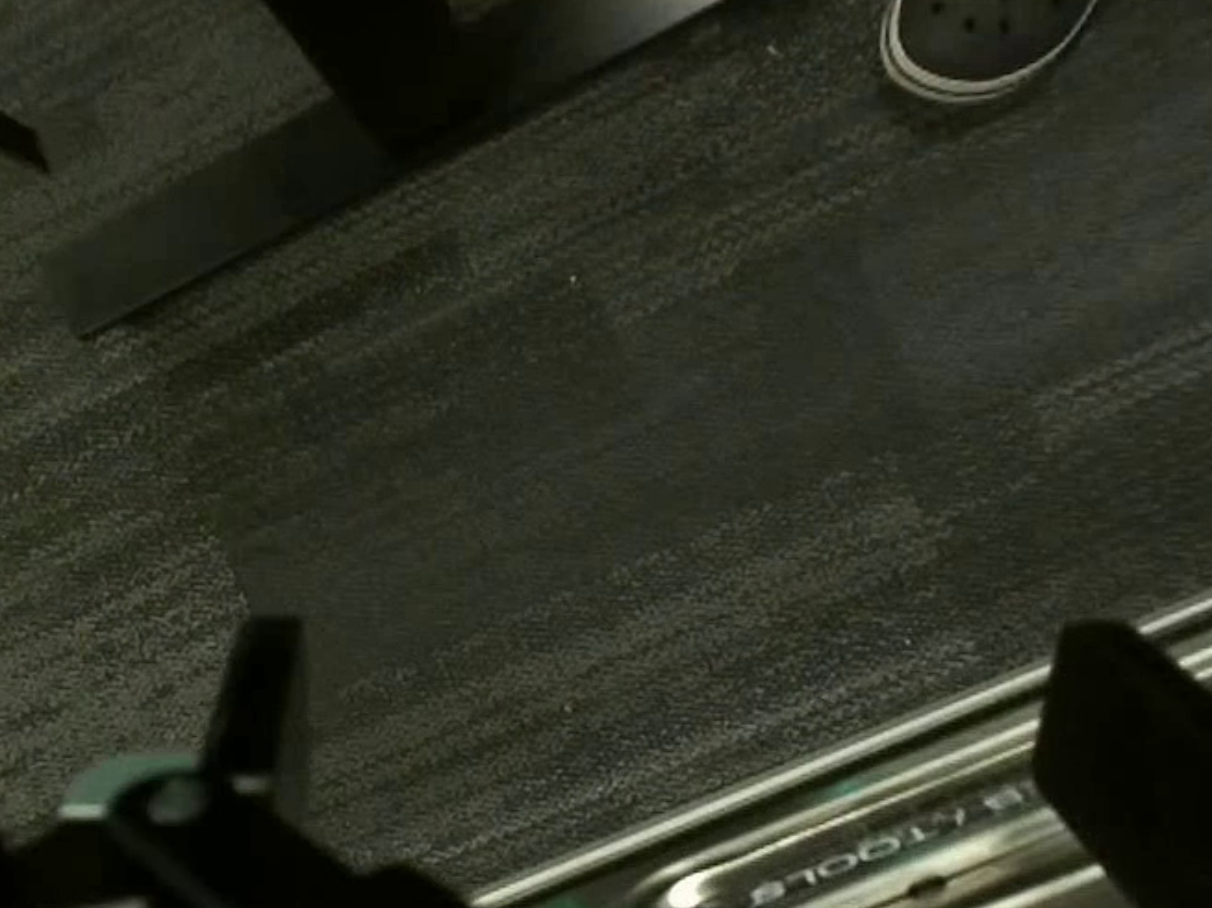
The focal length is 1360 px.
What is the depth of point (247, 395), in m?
1.038
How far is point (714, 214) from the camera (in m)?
0.972
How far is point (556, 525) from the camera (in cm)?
101.1
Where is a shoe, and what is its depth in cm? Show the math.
Position in the image: (992, 13)
Edge pixels: (881, 22), (1088, 22)
Span in the image = 1088 - 881 = 207 px
True span ≈ 13.2 cm
Distance = focal length * true span / span in the image = 1360 * 13.2 / 207 = 86.7 cm
